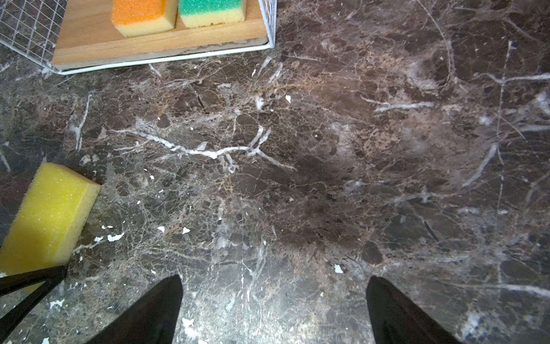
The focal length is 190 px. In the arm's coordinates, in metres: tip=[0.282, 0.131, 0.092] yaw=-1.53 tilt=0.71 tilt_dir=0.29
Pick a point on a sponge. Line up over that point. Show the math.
Sponge: at (199, 12)
Going straight down, the gripper lands at: (290, 258)
Offset right in the image ≈ -0.085 m
Offset up in the image ≈ 0.230 m
Image right, in the arm's axes = (cos(yaw), sin(yaw)) = (cos(-1.53), sin(-1.53)) = (0.041, -0.999)
Image up, in the arm's axes = (-sin(yaw), cos(yaw)) = (0.999, 0.041)
Move = offset right × image right + offset up × image up = -0.085 × (0.041, -0.999) + 0.230 × (0.999, 0.041) = (0.226, 0.094) m
Goal = tip + move = (0.282, 0.131) + (0.226, 0.094) = (0.508, 0.225) m
Distance to move = √(0.226² + 0.094²) = 0.245 m
Already lined up (within 0.02 m)? 0.245 ≥ 0.02, so no
